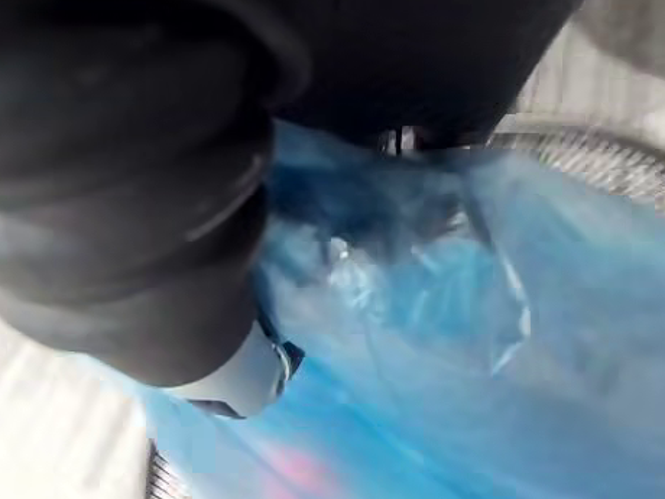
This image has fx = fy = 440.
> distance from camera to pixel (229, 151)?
around 57 millimeters
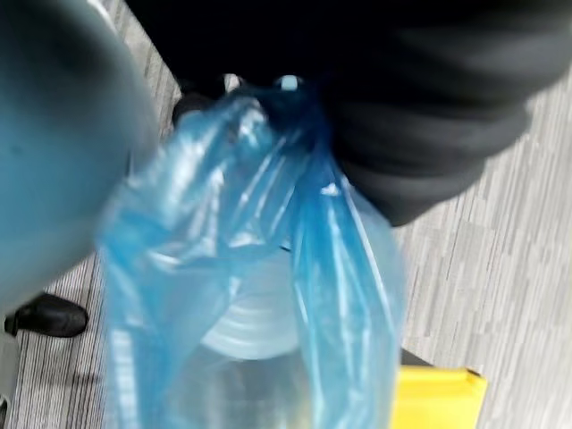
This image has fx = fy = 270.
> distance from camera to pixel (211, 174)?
around 72 millimeters
